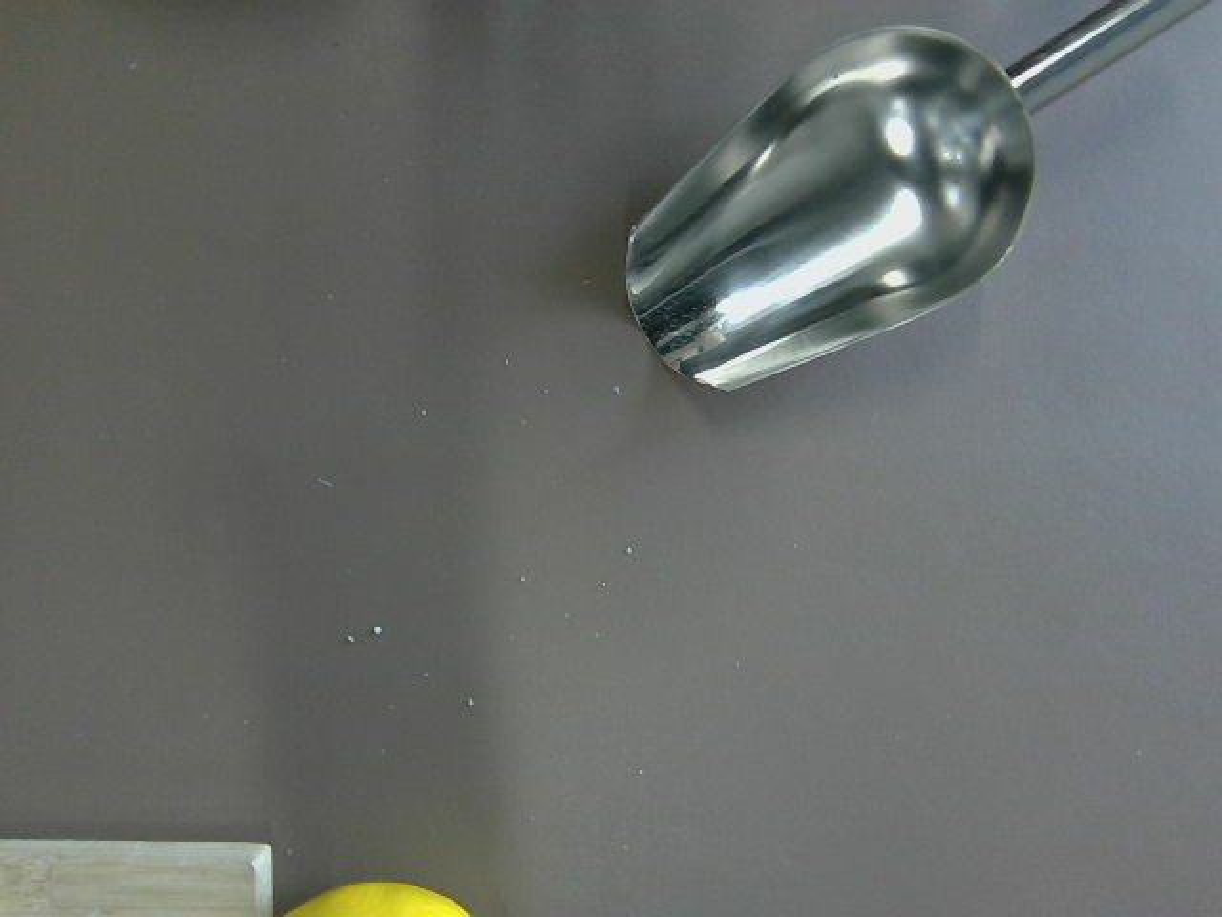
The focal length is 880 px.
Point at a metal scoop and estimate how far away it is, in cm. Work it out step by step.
Location: (867, 191)
Opposite edges: (823, 54), (1002, 256)
Apparent size = sqrt((1002 - 823)^2 + (256 - 54)^2) = 270 px
Real size: about 9.4 cm
Depth = focal length * real size / apparent size = 880 * 9.4 / 270 = 30.6 cm
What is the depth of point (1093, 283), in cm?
34.8
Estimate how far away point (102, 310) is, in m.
0.339
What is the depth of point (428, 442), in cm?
34.3
